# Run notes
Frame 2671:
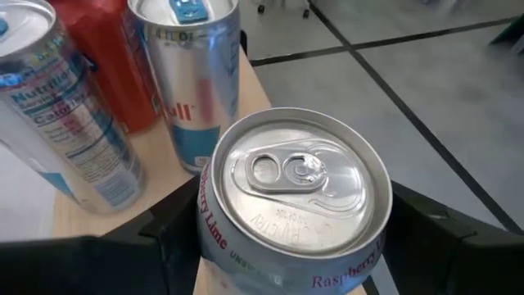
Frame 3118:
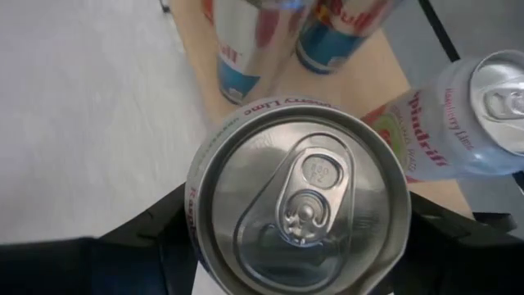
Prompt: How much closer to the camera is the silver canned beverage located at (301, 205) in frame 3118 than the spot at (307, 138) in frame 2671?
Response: 2.4 centimeters.

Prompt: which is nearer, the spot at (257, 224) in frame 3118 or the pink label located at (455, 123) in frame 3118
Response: The spot at (257, 224) in frame 3118.

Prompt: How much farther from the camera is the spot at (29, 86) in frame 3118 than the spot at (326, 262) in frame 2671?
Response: 28.4 centimeters.

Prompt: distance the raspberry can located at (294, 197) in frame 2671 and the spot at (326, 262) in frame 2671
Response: Approximately 2.0 centimeters.

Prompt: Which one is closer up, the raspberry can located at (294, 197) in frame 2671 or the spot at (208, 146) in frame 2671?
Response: The raspberry can located at (294, 197) in frame 2671.

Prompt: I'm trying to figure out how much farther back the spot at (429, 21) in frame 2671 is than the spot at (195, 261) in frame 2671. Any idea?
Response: Approximately 229.2 centimeters.

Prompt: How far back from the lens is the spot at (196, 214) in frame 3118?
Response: Approximately 7.2 centimeters.

